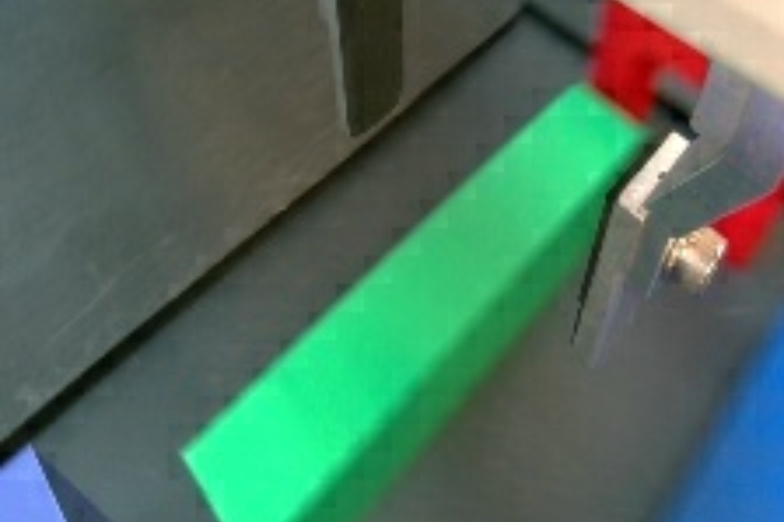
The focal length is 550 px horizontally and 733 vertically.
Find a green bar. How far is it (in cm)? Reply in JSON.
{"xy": [323, 436], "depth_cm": 17.0}
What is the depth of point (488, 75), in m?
0.310
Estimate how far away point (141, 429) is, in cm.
21.0
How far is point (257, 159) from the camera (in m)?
0.243
